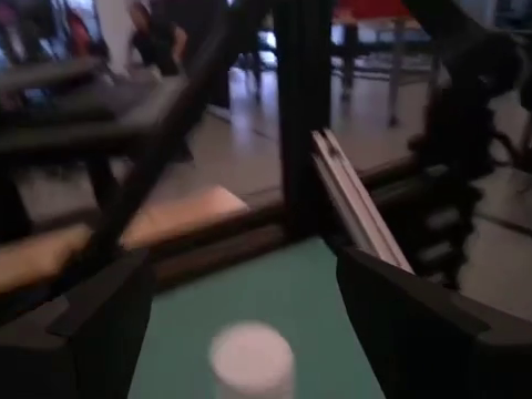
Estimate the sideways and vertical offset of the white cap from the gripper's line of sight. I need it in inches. right: 0.2; down: 2.2
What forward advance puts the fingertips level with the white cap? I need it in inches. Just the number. 0.9
